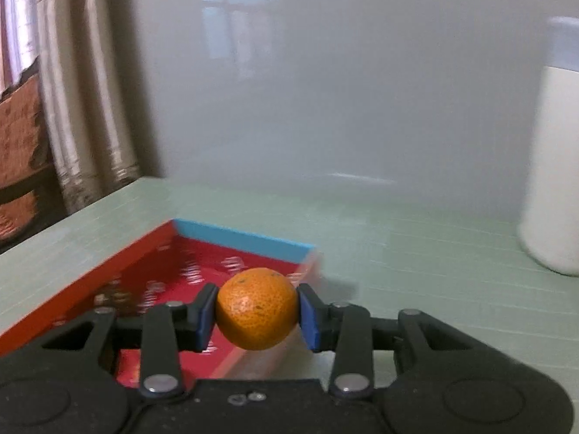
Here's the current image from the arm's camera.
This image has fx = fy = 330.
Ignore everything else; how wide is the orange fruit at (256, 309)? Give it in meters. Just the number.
0.029

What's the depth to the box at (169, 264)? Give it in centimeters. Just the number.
33.4

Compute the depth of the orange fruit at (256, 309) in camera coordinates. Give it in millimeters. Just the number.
105

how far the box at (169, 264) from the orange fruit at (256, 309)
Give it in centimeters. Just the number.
24.8

